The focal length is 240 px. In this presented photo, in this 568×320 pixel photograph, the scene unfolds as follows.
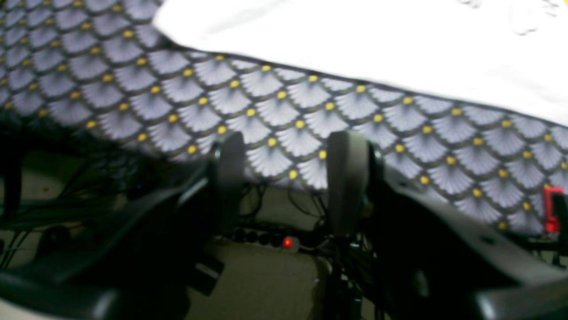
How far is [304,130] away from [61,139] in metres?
0.189

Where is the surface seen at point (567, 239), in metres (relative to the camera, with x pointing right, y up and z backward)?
(0.193, -0.053, -0.162)

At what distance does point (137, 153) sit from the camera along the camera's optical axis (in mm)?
179

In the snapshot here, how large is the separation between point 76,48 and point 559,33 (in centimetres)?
39.9

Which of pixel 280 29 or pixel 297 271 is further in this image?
pixel 297 271

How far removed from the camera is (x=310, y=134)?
18.1cm

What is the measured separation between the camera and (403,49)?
0.636 feet

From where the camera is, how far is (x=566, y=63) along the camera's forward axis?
0.189 metres

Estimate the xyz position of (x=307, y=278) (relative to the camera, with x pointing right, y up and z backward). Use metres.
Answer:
(0.067, -0.423, -0.876)

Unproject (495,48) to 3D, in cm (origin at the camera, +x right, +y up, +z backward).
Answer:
(16.8, 9.2, -19.2)

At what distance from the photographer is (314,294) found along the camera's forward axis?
2.843ft

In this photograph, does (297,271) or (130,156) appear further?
(297,271)

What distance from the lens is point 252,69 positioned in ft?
0.631

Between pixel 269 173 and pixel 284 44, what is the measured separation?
0.106 m

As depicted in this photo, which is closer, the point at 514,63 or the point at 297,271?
the point at 514,63

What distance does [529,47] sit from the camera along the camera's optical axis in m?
0.192

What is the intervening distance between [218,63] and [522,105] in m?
0.238

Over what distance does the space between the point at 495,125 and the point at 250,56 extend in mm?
196

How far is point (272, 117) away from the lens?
184mm

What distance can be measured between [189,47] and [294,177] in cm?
13.6

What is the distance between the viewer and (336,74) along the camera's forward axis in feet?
0.625
